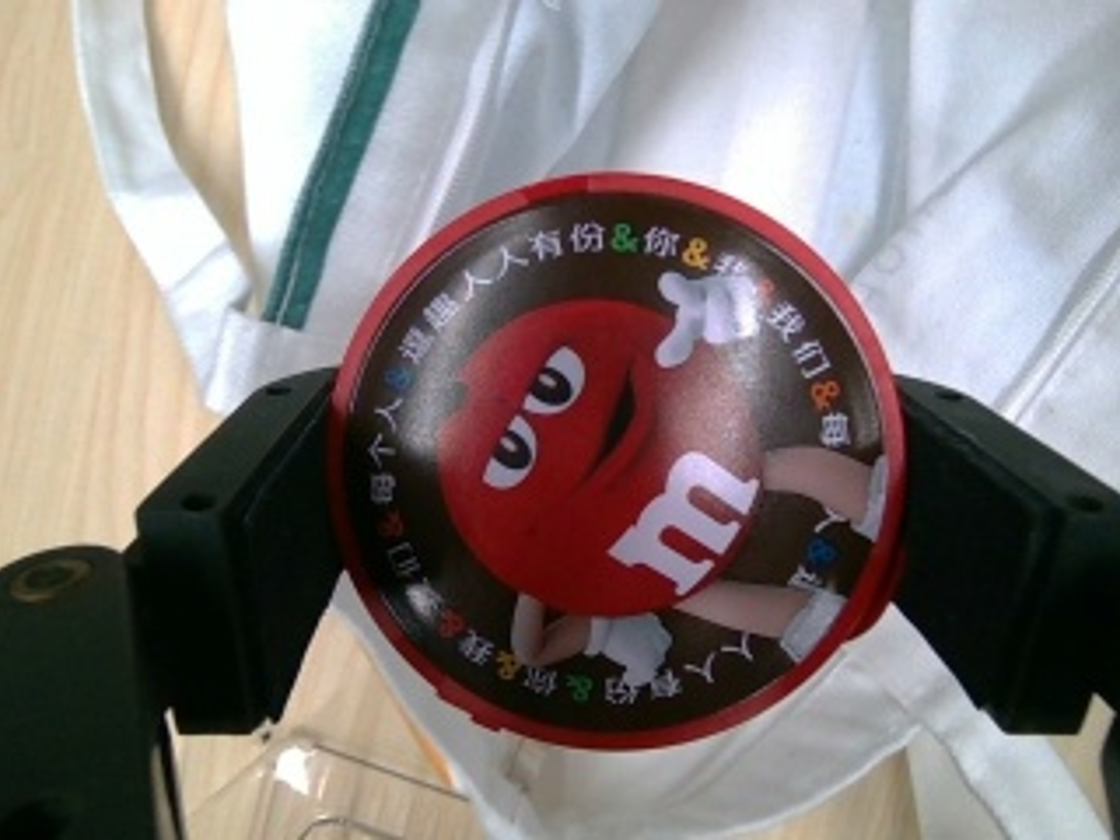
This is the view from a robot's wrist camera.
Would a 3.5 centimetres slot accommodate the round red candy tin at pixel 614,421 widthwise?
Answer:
No.
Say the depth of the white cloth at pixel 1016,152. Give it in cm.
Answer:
Around 19.6 centimetres.
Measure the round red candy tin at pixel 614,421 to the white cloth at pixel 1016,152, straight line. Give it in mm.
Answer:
Around 179 millimetres.
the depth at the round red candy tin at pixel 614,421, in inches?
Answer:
Around 3.0 inches.
